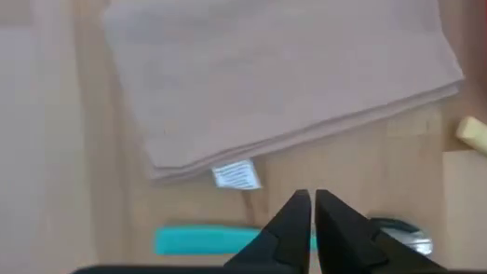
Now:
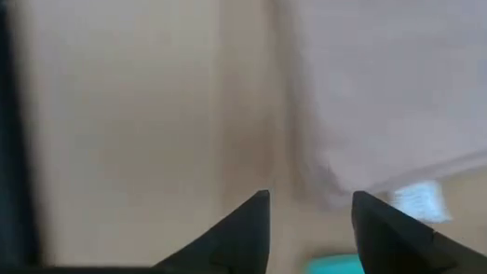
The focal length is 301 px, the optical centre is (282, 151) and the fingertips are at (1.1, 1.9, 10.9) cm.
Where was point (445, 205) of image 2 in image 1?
[257, 177]
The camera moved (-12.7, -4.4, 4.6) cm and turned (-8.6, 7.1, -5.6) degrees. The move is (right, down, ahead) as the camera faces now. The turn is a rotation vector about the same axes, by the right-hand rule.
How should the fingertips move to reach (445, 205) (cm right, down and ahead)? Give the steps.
Match in image 1: (257, 177)
Lens distortion: small
With the camera's turn undone = (257, 177) rotated by (8.6, -7.1, 5.6) degrees = (219, 127)
Shift in x = 219 − 445 = -226 px
Pixels from centre = 219 − 282 = -63 px
Depth = (focal length × move right − pixels from centre × move ahead) ÷ shift = (301 × (-12.7) − (-63) × 4.6) ÷ (-226) = (-3822.7 − (-289.8)) ÷ (-226) = -3532.9 ÷ (-226) = 15.6 cm
Right of the camera = (x − centre x) × depth ÷ focal length = (445 − 282) × 15.6 ÷ 301 = 8.4 cm
Down from the camera = (y − centre y) × depth ÷ focal length = (205 − 151) × 15.6 ÷ 301 = 2.8 cm
Offset = (right, down, depth) − fingertips = (8.4, 2.8, 15.6) − (1.1, 1.9, 10.9) = (7.3, 0.9, 4.7) cm
Between the fingers? no
